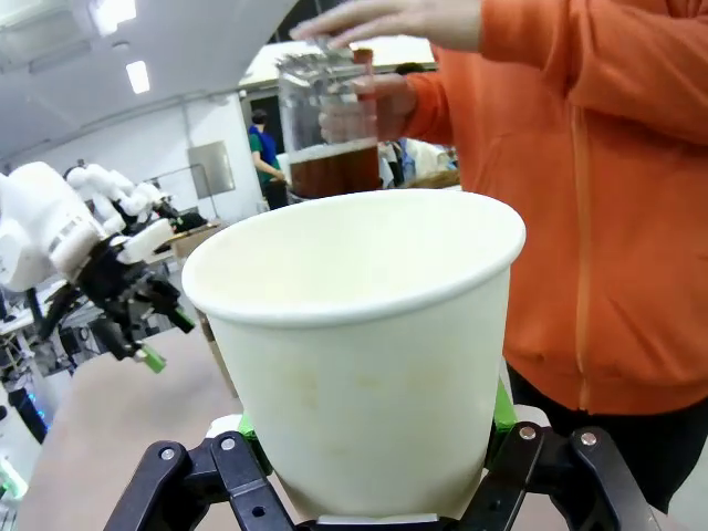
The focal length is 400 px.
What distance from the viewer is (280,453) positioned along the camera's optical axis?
0.093 metres

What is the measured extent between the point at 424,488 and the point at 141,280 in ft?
1.656

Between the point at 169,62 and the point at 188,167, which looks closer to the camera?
the point at 169,62

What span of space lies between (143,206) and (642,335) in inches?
88.29

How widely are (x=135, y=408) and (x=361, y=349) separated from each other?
0.621m

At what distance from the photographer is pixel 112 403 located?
1.885 feet

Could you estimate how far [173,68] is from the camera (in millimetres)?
3942

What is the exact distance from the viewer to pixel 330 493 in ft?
0.305

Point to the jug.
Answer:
(333, 145)

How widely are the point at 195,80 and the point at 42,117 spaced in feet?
7.064

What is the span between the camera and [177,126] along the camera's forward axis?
5571 millimetres

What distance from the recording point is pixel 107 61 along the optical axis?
9.802 ft

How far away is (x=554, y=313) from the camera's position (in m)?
0.346

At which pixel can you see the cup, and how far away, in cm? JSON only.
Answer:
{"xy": [365, 354], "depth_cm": 7.0}

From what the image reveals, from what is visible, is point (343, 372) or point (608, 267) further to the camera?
point (608, 267)

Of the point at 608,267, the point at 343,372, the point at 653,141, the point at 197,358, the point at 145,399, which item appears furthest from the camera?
the point at 197,358

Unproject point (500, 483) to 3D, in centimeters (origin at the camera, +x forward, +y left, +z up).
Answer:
(8.3, -3.5, -5.1)

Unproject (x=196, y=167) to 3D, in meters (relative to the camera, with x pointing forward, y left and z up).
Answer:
(5.822, 2.458, 1.649)

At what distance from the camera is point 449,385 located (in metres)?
0.079
